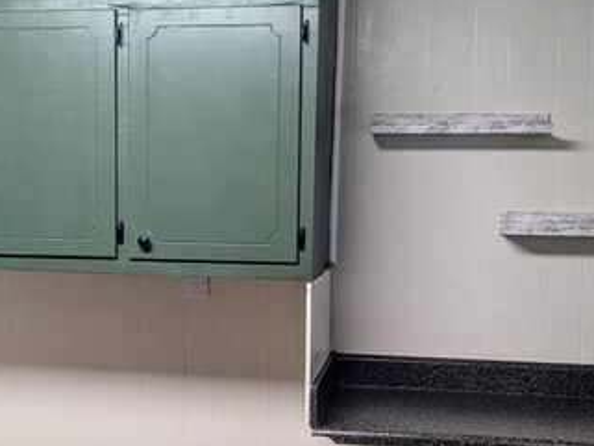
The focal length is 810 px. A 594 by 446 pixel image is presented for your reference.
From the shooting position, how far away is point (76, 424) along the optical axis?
2676mm

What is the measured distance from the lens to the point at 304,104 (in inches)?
82.9

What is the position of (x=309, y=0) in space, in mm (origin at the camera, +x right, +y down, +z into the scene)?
(31, -563, 2102)

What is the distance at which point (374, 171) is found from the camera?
254 centimetres

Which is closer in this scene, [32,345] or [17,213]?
[17,213]

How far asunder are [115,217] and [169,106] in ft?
1.09

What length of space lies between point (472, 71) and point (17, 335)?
1.71 metres

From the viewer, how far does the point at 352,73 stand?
2557 mm

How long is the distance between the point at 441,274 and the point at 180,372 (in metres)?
0.90

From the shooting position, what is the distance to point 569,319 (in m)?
2.49

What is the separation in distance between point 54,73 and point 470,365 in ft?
4.92

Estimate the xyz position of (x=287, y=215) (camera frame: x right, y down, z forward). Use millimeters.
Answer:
(-25, -18, 2115)

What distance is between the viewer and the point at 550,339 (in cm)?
250

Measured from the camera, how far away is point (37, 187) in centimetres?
219

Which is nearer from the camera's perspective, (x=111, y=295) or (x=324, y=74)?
(x=324, y=74)

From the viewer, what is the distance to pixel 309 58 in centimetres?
210

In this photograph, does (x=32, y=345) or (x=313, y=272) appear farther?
(x=32, y=345)

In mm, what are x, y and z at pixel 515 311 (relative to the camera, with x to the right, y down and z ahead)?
(669, 275, 2506)

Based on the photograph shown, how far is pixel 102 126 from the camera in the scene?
7.11 ft

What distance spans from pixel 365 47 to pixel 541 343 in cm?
106

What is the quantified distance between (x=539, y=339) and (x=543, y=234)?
1.13 ft
